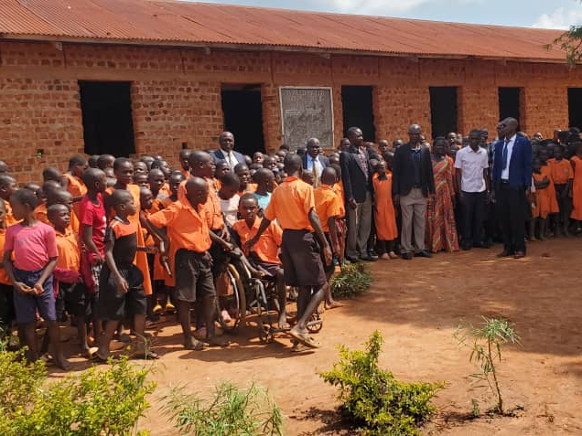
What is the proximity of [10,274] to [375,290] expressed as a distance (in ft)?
12.1

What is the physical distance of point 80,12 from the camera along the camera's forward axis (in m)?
11.5

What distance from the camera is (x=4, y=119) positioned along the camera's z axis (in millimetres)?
9981

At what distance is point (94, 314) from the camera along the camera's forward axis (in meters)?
4.84

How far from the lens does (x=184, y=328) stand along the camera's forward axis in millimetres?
5058

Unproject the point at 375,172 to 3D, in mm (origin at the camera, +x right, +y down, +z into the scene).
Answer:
(1138, -614, 8245)

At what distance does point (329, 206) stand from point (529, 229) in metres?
4.93

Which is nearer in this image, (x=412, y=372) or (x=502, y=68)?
(x=412, y=372)

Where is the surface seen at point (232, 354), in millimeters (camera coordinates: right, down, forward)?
(-452, 1069, 4882)

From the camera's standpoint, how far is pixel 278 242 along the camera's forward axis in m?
5.53

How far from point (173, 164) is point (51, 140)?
206 cm

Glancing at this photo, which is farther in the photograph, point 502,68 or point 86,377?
point 502,68

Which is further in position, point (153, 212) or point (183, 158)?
point (183, 158)

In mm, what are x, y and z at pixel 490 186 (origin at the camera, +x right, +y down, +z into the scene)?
(2804, -449, 8523)

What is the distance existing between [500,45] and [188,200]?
1302cm

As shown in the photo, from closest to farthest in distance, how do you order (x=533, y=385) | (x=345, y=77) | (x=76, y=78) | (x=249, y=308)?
(x=533, y=385), (x=249, y=308), (x=76, y=78), (x=345, y=77)

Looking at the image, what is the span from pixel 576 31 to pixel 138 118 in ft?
24.4

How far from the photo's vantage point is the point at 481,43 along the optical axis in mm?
15394

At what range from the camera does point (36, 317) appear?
4.60 m

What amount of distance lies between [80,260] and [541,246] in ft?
21.0

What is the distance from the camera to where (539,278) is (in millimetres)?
6703

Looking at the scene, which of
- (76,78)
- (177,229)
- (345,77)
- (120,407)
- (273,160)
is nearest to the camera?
(120,407)

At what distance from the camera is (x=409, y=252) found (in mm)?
8358
